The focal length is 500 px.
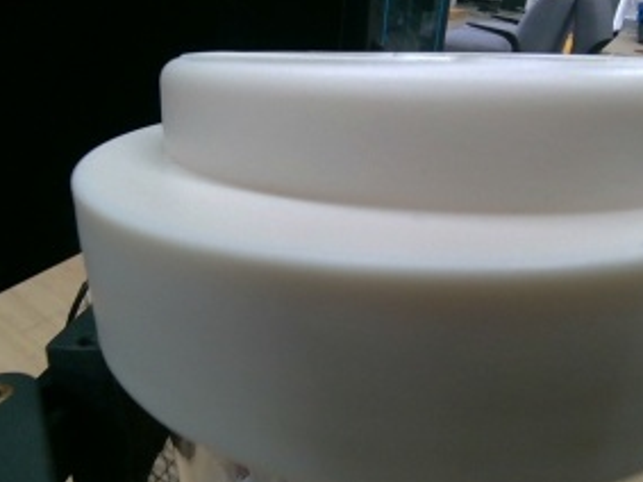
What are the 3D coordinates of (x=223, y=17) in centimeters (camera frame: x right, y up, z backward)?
(-21.5, 49.8, -111.0)

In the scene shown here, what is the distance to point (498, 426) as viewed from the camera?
1.85 inches

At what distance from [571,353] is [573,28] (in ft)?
12.083

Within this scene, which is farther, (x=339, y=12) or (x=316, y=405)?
(x=339, y=12)

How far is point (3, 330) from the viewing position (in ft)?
1.521

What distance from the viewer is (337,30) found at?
1320mm

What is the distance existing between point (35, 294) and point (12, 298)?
2.0 cm

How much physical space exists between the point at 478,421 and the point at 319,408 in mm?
16

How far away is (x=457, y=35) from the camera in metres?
2.975

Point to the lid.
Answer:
[439, 253]

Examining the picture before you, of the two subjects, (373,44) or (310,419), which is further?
(373,44)

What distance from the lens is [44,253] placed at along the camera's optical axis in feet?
2.961

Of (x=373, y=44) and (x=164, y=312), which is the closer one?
(x=164, y=312)

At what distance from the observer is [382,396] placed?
0.153 ft

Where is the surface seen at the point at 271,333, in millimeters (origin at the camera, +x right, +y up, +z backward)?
(-5, -9, -47)

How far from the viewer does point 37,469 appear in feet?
0.185

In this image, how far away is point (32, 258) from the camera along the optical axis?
2.907 feet
